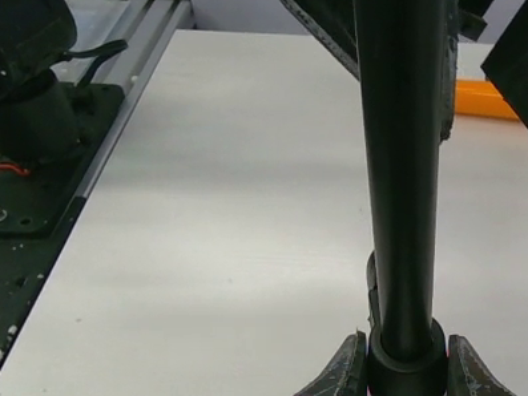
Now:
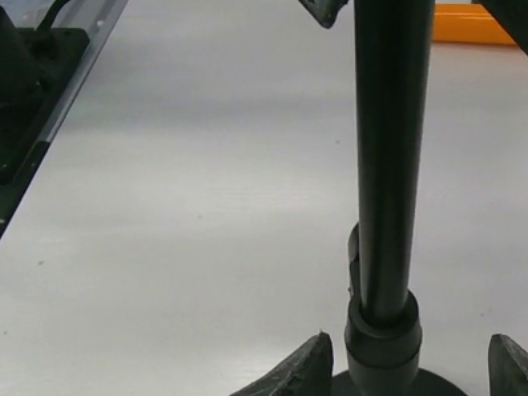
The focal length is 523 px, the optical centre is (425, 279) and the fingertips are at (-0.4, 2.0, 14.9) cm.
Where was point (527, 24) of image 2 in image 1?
out of view
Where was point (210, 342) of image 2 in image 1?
out of view
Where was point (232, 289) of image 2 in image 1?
[259, 353]
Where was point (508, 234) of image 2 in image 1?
[520, 307]
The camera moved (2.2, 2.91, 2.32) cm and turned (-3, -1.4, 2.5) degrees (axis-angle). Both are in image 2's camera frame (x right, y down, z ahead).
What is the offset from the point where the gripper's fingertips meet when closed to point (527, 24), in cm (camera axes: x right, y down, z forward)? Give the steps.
Same point in image 1: out of view, so can't triangulate
Depth by eye ≈ 17.5 cm
Right of the camera = (x - centre x) * depth / focal length = (527 - 425) * 17.5 / 523 = 3.4 cm
Down from the camera = (y - centre y) * depth / focal length = (24 - 279) * 17.5 / 523 = -8.5 cm
Offset = (right, down, depth) - fingertips = (3.4, -8.5, 17.5) - (-0.4, 2.0, 14.9) = (3.8, -10.5, 2.6) cm
Would the fingertips close on that exact spot? no
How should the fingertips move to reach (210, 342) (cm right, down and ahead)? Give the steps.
Same point in image 1: out of view, so can't triangulate
Depth by eye ≈ 29.8 cm
Right of the camera = (x - centre x) * depth / focal length = (210 - 425) * 29.8 / 523 = -12.3 cm
Down from the camera = (y - centre y) * depth / focal length = (342 - 279) * 29.8 / 523 = 3.6 cm
Offset = (right, down, depth) - fingertips = (-12.3, 3.6, 29.8) - (-0.4, 2.0, 14.9) = (-11.9, 1.6, 14.9) cm
Would the fingertips close on that exact spot? no
